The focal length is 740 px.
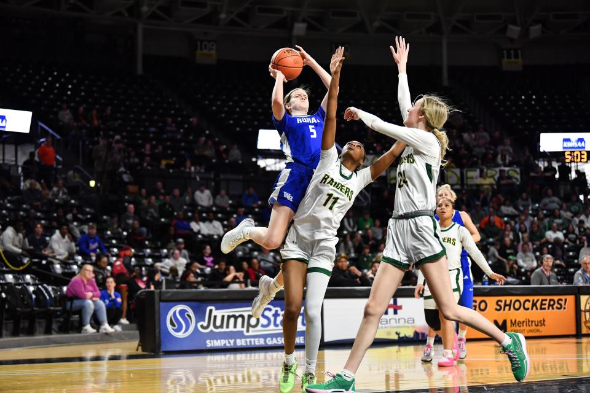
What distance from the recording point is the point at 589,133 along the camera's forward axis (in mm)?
24859

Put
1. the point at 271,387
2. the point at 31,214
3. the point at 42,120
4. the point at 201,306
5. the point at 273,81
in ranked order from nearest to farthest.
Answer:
the point at 271,387 < the point at 201,306 < the point at 31,214 < the point at 42,120 < the point at 273,81

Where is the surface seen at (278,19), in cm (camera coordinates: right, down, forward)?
(-64, -698, 2914)

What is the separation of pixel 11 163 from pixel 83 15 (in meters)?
8.07

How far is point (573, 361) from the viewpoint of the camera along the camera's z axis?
29.1 feet

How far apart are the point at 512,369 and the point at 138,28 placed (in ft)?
79.5

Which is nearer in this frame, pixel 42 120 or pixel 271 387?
pixel 271 387

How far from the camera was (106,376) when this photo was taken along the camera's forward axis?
7988 mm

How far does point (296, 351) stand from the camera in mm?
10953

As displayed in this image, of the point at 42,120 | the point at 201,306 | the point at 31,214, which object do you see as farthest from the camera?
the point at 42,120

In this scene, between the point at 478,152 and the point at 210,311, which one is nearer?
the point at 210,311

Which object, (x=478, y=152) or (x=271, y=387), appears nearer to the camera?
(x=271, y=387)

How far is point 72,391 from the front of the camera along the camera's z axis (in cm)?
666

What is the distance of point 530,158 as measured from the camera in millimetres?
25297

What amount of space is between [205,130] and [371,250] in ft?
29.2

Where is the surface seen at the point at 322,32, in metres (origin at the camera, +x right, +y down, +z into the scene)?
(1.12, -6.71, 30.30)

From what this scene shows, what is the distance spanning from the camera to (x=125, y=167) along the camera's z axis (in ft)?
67.7

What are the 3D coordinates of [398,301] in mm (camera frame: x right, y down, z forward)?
(1716, 1736, 12258)

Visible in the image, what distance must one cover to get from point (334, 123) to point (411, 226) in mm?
1018

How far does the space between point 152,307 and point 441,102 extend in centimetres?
607

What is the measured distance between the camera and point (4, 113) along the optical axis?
1895 cm

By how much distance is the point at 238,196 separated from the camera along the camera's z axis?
2225 centimetres

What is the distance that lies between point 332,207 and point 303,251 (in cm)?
43
